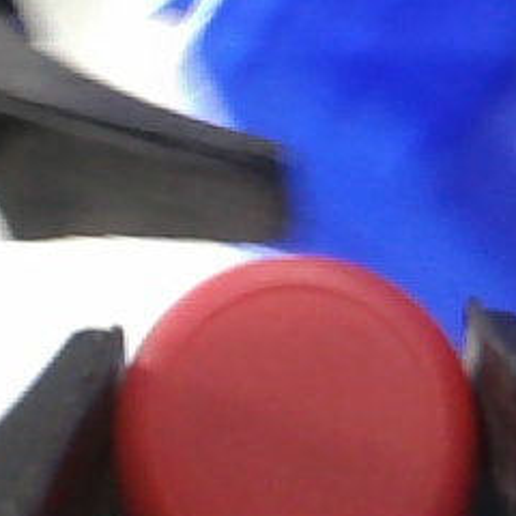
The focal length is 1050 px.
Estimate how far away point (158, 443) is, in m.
0.098
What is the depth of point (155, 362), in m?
0.101
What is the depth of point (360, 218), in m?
0.461
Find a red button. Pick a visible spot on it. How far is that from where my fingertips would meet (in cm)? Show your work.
Where the fingertips would meet: pixel (295, 399), depth ≈ 11.7 cm
Red button: pixel (297, 424), depth ≈ 9.8 cm
Forward = object depth - fingertip depth = 9.8 - 11.7 = -1.9 cm
Right of the fingertips ≈ 0.0 cm
Down from the fingertips ≈ -0.3 cm
Distance = sqrt(forward^2 + right^2 + down^2) = sqrt((-1.9)^2 + 0.0^2 + (-0.3)^2) = 1.9 cm
